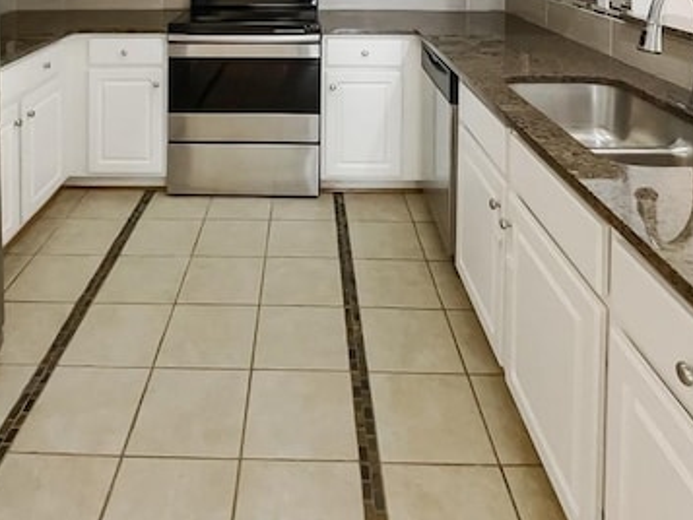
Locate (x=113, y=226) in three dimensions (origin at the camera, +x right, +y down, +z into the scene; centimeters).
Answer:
(-108, -16, 480)

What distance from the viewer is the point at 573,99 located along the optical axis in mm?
3405

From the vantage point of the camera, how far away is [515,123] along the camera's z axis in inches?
105

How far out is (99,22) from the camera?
5.38 meters

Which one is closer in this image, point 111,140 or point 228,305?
point 228,305

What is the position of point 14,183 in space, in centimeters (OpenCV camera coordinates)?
(-135, -31, 417)

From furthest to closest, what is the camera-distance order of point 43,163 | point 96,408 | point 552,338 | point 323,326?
point 43,163 > point 323,326 > point 96,408 > point 552,338

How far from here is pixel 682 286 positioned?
1454 millimetres

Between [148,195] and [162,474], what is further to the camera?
[148,195]

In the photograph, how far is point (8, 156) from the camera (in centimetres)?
409

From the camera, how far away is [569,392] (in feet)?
7.02

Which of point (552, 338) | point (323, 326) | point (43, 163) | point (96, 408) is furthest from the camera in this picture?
point (43, 163)

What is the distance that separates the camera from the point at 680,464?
1488mm

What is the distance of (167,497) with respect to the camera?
245 cm

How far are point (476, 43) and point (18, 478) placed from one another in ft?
8.96

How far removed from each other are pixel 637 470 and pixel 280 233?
3152 mm

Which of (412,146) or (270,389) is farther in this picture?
(412,146)

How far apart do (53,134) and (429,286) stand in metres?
2.03

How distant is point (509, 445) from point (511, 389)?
0.49ft

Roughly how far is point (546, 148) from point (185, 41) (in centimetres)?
314

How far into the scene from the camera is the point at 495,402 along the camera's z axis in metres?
3.00

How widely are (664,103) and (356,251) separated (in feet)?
5.89

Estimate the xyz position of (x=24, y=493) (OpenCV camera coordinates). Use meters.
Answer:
(-0.75, 0.55, 2.44)
